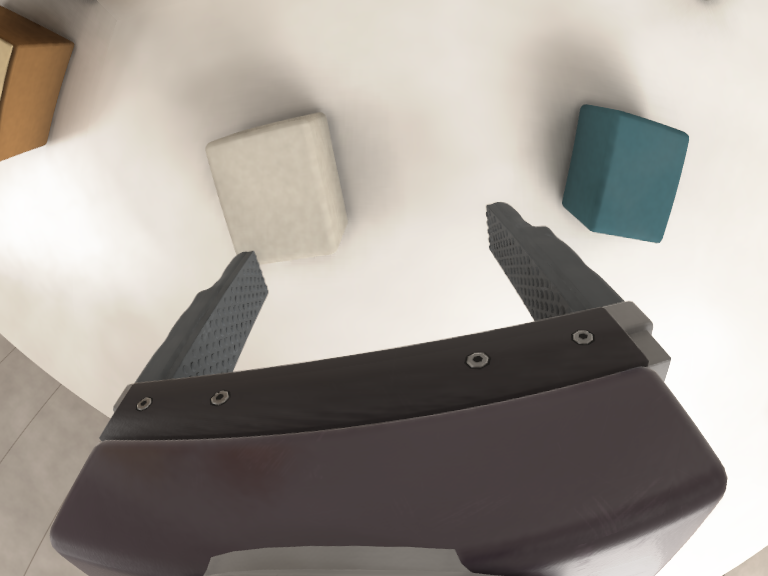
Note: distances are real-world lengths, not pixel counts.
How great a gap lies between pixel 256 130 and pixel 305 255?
72 millimetres

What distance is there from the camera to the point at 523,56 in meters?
0.20

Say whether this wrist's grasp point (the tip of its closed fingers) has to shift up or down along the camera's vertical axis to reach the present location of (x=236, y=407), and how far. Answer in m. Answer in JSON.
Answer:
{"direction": "down", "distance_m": 0.041}

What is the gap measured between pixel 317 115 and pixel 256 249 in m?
0.08

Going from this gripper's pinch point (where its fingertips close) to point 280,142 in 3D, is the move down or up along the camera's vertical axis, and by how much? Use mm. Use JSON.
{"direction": "up", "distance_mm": 54}

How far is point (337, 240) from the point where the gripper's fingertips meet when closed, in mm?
37

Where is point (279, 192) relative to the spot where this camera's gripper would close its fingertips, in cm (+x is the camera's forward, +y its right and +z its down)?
(1.1, -4.8, -3.1)

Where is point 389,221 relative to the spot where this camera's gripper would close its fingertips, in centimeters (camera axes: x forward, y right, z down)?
(6.8, 0.9, -2.5)

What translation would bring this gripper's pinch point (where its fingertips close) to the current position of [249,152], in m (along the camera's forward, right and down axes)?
(0.001, -0.063, -0.051)

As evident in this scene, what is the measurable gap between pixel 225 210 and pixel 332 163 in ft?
0.22

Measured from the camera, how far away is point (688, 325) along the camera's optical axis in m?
0.28

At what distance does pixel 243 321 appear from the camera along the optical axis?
0.16 meters

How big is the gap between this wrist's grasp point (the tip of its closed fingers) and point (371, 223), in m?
0.07

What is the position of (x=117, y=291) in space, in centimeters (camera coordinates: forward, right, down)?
(29.2, -23.3, 0.3)

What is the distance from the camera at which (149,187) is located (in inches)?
9.69

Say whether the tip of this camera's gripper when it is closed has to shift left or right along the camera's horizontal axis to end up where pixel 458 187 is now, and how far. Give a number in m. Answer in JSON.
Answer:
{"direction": "right", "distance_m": 0.052}

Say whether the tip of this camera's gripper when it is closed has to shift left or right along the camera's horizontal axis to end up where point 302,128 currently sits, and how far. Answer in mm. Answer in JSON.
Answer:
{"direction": "left", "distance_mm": 34}

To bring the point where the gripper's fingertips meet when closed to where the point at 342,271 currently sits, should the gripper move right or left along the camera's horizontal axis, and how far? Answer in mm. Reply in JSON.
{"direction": "left", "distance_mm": 23}

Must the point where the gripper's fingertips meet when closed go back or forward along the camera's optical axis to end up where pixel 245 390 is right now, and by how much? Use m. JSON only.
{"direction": "back", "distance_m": 0.111}

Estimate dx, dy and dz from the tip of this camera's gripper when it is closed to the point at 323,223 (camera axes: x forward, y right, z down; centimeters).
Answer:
(1.8, -2.6, -1.5)
